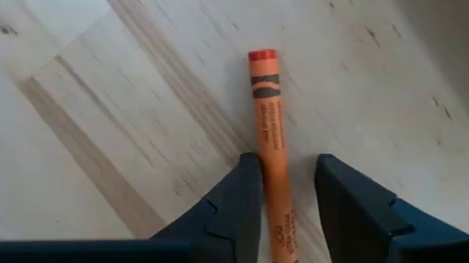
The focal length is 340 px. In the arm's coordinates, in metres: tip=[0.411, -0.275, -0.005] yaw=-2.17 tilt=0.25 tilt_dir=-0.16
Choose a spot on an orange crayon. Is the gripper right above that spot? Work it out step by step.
Orange crayon: pixel (271, 168)
Where the gripper would land: (295, 168)
Error right in the picture: about -0.007 m
Error up in the picture: about 0.003 m
Picture right, in the arm's axes = (cos(yaw), sin(yaw)) = (cos(-2.17), sin(-2.17)) = (-0.564, -0.826)
Picture up, in the arm's axes = (-sin(yaw), cos(yaw)) = (0.826, -0.564)
Move = error right * picture right + error up * picture up = -0.007 * (-0.564, -0.826) + 0.003 * (0.826, -0.564) = (0.006, 0.004) m
Goal = tip + move = (0.411, -0.275) + (0.006, 0.004) = (0.417, -0.271) m
Length of the move = sqrt(0.006^2 + 0.004^2) = 0.007 m
Lined up (within 0.02 m)? 0.007 < 0.02, so yes
